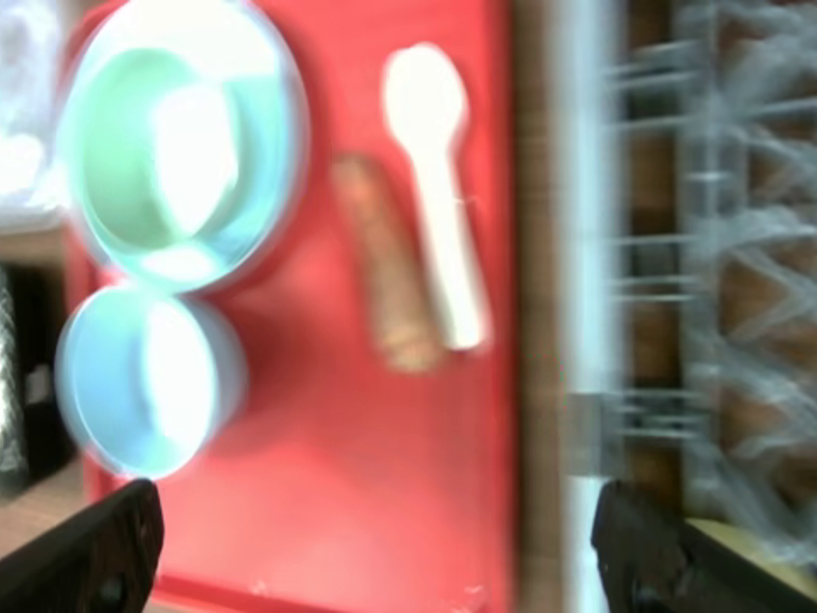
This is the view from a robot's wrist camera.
From the fingertips, the distance to the tray at [348, 477] comes to 25.3cm.
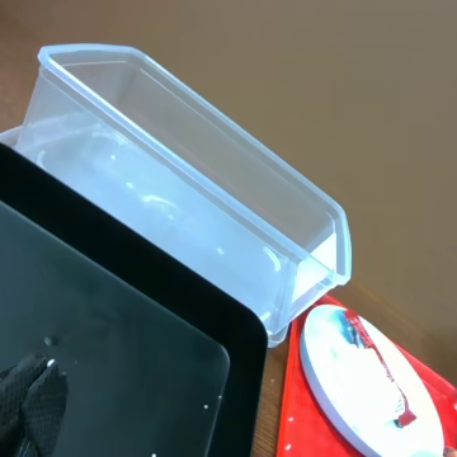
From the fingertips, the distance to the black tray at [9, 292] comes to 23.1cm.
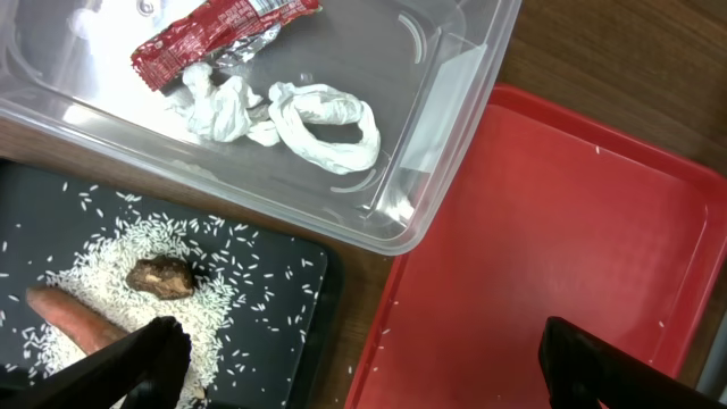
From the fingertips, the distance to the orange stick at [74, 318] comes to 26.5cm.
